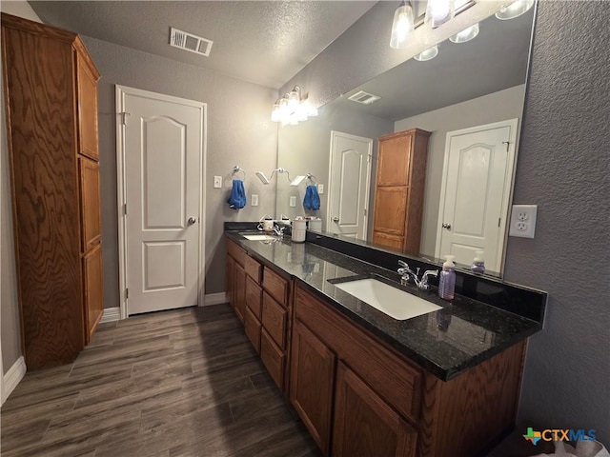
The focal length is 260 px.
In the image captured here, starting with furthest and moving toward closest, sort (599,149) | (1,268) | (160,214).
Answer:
(160,214) > (1,268) > (599,149)

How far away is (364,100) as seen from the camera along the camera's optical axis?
1.72 meters

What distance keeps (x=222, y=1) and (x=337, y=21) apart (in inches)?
30.3

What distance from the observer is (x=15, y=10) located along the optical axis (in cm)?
164

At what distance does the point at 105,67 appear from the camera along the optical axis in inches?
88.1

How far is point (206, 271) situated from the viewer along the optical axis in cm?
282

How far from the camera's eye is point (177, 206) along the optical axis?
260 cm

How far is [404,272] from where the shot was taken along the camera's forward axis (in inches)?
50.9

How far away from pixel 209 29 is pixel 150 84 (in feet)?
2.77

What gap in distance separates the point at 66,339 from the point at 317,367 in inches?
70.9

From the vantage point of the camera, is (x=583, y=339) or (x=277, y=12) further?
(x=277, y=12)

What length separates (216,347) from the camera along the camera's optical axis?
2.07m

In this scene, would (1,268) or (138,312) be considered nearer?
(1,268)

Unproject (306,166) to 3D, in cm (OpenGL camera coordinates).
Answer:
(1, 60, -252)

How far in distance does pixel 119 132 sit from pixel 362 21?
216cm

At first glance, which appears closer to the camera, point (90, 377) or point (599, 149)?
point (599, 149)

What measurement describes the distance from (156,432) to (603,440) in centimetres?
175

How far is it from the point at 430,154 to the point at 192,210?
2.25 m

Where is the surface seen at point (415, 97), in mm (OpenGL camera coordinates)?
(576, 686, -1367)

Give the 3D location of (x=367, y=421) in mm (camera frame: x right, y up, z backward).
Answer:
(207, -640, -867)

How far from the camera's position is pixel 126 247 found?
243 cm

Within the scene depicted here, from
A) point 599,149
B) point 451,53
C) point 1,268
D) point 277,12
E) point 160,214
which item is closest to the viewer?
point 599,149

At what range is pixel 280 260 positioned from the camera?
1.61 meters
